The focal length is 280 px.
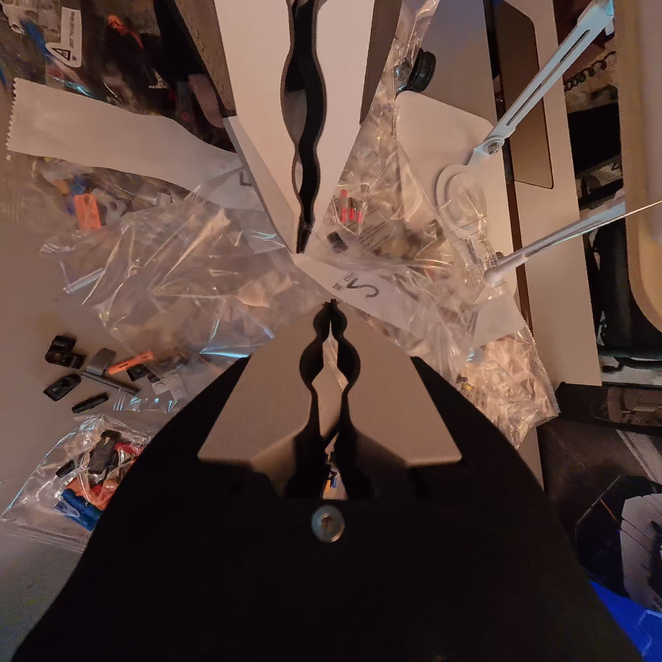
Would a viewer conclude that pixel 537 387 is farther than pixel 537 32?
No

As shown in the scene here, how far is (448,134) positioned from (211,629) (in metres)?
0.405

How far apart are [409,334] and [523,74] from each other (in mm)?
447

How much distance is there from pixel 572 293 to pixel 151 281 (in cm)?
52.2

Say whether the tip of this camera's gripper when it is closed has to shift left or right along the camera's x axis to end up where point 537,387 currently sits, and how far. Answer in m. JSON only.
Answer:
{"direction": "right", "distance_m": 0.219}

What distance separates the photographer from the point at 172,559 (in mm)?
45

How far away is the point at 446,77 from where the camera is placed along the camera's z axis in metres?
0.320

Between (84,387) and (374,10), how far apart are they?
0.234 meters

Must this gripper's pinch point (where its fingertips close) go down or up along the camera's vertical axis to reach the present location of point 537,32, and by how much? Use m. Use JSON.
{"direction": "up", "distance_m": 0.428}

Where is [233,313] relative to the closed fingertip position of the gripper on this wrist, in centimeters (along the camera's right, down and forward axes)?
(-7.2, 0.2, 5.0)

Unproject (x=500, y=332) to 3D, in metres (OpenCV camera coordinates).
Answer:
(0.176, 0.002, 0.288)

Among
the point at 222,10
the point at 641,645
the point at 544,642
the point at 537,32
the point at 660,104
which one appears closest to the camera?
the point at 544,642

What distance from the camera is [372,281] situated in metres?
0.185

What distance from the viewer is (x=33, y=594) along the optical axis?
0.149 m

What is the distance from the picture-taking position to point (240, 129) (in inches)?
4.20

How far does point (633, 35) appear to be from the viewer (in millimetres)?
157

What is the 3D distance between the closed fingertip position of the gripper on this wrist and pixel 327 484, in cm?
14.8

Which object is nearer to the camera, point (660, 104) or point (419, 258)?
point (660, 104)

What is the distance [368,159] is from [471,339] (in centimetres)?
20.1

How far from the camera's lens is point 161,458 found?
6.4 cm

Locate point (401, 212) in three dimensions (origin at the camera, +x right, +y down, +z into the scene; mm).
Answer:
(68, -115, 269)

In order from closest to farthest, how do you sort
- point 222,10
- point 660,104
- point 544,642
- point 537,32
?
1. point 544,642
2. point 222,10
3. point 660,104
4. point 537,32

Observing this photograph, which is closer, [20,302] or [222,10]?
[222,10]

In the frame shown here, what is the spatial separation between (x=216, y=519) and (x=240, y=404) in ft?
0.102

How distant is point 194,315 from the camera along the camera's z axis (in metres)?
0.192

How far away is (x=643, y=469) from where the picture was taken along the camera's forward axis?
269mm

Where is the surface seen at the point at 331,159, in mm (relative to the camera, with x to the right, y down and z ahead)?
(0, -80, 130)
